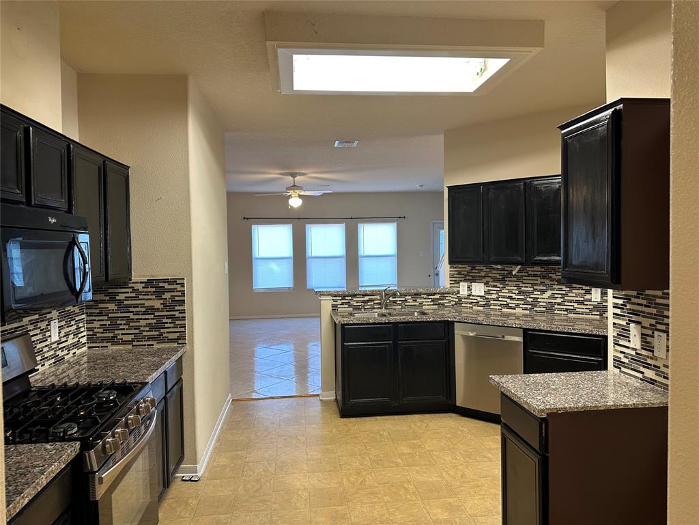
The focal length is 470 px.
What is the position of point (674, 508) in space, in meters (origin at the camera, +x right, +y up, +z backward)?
(0.55, -0.41, -0.80)

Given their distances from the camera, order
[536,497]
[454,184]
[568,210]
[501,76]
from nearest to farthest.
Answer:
[536,497], [568,210], [501,76], [454,184]

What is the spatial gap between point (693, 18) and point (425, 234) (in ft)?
33.0

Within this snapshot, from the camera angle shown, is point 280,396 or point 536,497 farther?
point 280,396

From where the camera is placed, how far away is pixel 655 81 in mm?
2146

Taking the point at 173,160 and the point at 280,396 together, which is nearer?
the point at 173,160

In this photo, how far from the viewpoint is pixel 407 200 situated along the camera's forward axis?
10.6 m

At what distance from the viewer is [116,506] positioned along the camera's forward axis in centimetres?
187

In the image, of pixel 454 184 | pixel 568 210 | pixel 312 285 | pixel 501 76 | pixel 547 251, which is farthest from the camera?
pixel 312 285

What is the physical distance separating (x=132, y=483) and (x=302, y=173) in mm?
5963

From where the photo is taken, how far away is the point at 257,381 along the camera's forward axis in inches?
220

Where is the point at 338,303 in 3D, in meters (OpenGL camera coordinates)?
(-0.11, -0.43, -4.90)

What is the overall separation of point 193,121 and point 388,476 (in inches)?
109

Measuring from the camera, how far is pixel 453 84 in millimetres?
3076

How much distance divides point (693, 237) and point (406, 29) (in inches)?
83.2

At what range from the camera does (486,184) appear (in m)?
4.39

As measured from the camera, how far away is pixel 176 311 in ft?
10.4

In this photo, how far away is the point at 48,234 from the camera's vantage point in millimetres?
1897

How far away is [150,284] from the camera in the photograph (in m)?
3.18

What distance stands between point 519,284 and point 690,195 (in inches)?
153

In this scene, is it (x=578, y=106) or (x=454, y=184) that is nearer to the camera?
(x=578, y=106)

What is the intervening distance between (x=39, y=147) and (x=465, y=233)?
350 centimetres

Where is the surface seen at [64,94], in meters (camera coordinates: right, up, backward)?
(-1.78, 1.05, -2.96)
